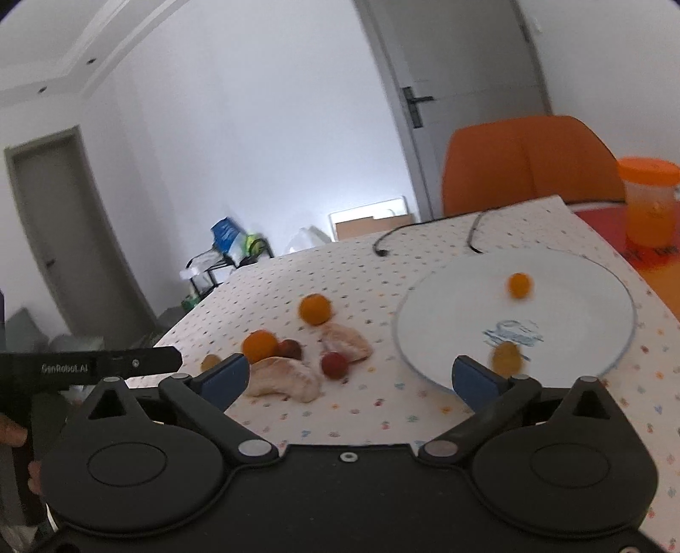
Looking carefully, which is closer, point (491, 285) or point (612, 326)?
point (612, 326)

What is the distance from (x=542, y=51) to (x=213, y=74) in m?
1.940

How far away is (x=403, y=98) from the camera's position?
4.805 ft

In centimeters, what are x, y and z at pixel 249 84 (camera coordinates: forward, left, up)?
(159.7, 60.9, 119.4)

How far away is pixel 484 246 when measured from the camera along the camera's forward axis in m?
0.415

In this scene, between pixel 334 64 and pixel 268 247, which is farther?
pixel 268 247

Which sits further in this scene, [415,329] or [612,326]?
[415,329]

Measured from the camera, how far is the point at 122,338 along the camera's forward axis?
218.0 cm

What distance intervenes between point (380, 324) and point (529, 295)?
0.158 metres

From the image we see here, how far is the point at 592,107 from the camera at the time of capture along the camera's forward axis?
86.5cm

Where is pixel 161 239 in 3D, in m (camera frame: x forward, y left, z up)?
(2.285, 1.552, 0.343)

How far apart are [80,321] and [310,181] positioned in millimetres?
2094

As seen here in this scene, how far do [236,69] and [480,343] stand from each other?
2.053 meters

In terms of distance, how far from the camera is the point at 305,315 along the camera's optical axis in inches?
14.61

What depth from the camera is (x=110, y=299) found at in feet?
6.970

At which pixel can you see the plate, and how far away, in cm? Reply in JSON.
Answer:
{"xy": [574, 298], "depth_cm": 24.1}

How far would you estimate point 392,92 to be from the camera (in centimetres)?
146.3

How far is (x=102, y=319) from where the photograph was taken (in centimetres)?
201.7
